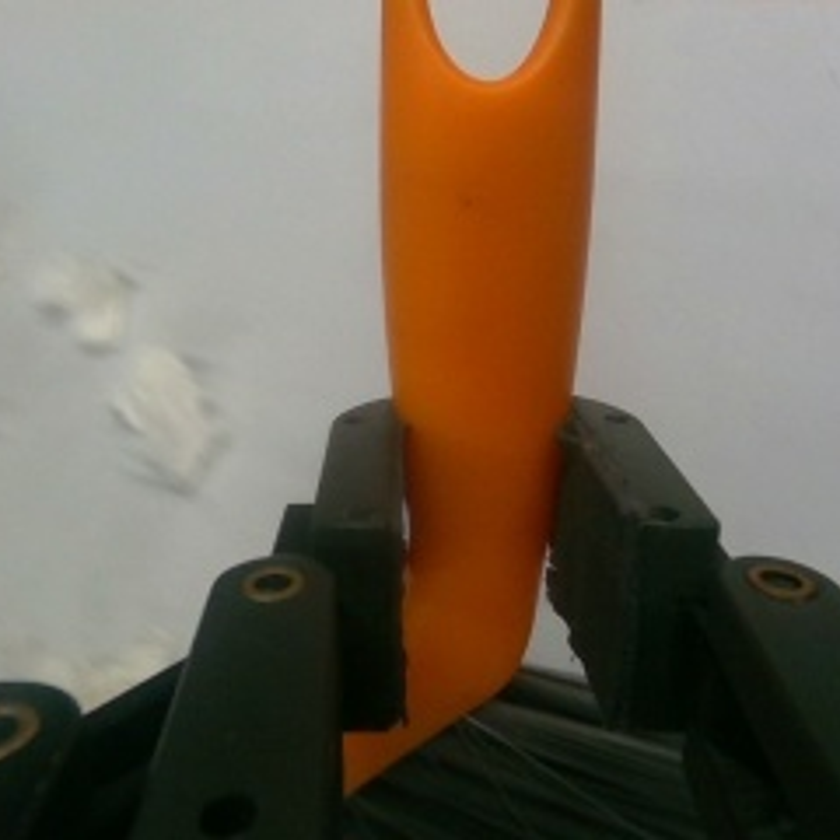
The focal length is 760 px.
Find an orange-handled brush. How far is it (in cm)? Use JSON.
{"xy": [488, 141], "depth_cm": 8.1}
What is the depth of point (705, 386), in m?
0.208
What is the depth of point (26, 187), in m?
0.336
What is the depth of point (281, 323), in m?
0.260
